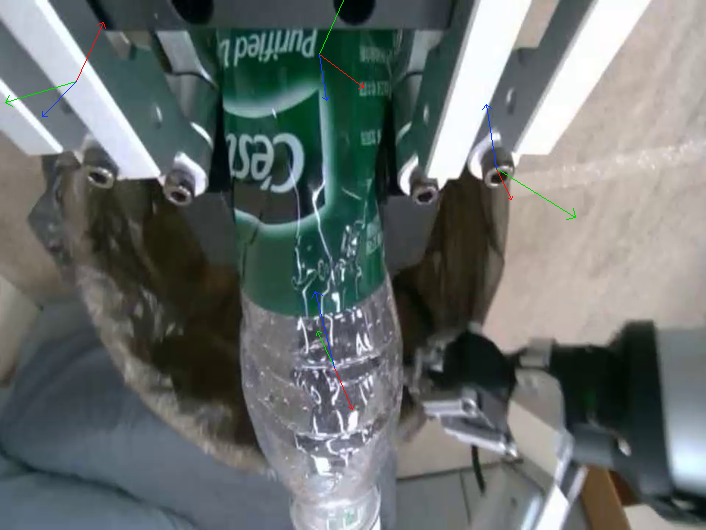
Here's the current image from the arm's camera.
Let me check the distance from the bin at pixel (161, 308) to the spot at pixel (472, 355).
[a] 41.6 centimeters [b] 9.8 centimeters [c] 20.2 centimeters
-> [c]
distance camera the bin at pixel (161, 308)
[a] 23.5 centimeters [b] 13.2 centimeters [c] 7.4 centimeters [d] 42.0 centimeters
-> [a]
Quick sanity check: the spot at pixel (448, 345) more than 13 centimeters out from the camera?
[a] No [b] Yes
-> [b]
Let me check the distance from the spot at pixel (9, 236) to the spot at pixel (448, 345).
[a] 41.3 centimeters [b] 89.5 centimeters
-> [b]
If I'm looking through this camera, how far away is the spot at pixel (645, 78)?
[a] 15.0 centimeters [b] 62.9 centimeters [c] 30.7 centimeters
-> [b]
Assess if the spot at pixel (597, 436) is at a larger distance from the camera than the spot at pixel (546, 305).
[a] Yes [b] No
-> [b]
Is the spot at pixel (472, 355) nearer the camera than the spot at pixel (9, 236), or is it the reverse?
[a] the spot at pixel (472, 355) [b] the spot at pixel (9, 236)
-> [a]
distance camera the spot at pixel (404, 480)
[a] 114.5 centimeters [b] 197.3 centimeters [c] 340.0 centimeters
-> [b]
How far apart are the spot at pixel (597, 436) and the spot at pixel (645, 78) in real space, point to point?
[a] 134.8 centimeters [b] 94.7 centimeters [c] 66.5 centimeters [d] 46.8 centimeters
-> [c]
